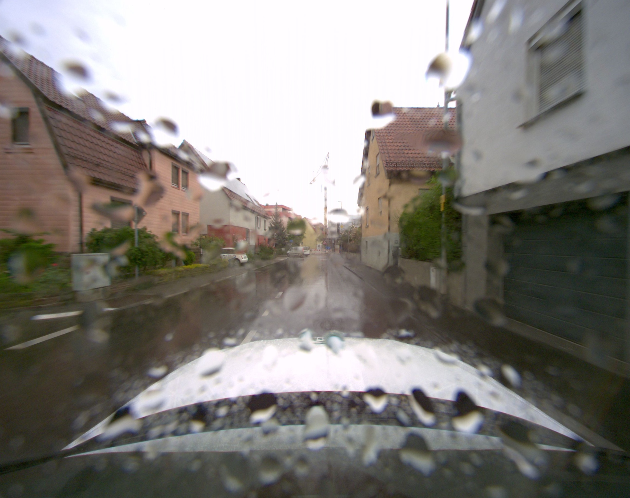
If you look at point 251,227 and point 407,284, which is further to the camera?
point 251,227

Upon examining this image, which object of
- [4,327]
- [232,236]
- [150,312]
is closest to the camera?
[4,327]

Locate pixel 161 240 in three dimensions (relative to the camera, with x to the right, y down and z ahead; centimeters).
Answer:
(-778, -33, 1166)

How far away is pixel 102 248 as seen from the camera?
8.22m

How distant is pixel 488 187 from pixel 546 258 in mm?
1619

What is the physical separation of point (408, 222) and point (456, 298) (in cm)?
340

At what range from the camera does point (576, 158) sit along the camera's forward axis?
3072 millimetres

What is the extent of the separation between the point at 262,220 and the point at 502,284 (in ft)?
108

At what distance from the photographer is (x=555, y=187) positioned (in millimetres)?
3442

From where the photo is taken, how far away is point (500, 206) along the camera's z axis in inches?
177

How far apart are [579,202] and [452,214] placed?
8.22 feet

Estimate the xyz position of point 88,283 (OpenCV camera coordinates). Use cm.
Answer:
(-635, 98, 647)

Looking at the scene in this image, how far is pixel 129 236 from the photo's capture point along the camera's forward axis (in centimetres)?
849

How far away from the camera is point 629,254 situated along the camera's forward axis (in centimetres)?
261

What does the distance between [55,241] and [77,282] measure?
8.55 feet

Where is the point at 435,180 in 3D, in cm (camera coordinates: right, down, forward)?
(347, -198, 705)

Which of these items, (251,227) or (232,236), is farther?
(251,227)

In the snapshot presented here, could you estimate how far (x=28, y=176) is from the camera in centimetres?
842

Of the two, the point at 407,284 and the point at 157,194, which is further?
the point at 157,194

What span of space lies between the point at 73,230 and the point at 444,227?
1241 centimetres

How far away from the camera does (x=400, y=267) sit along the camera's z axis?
32.7 ft

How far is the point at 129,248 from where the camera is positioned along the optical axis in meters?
8.02

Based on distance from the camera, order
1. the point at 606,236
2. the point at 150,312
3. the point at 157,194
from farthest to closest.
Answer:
the point at 157,194
the point at 150,312
the point at 606,236
